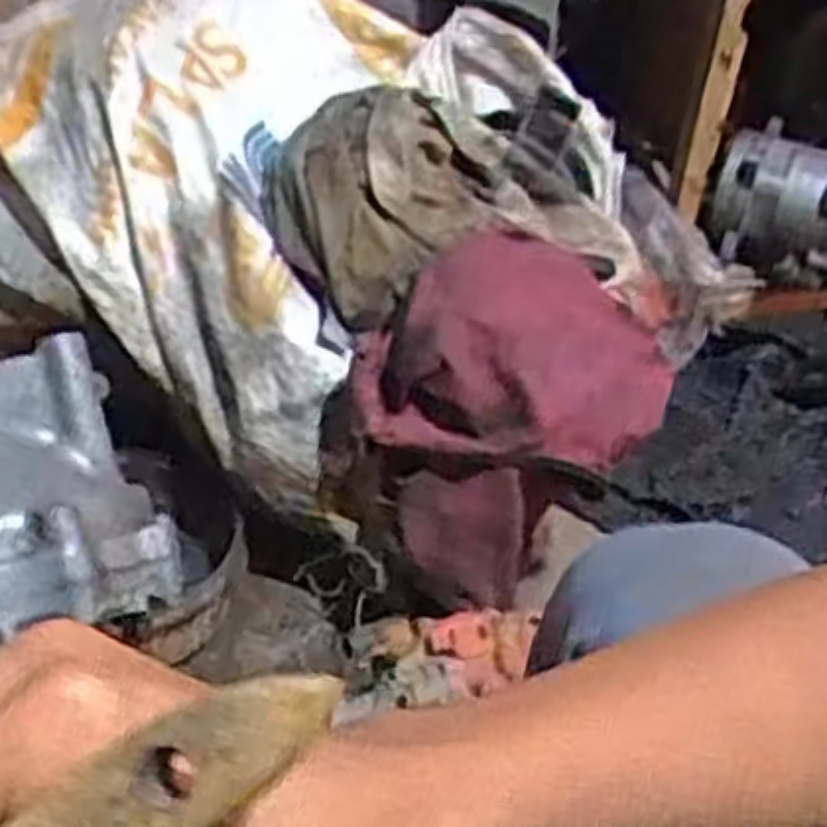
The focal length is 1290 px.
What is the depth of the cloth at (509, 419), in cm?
96.6
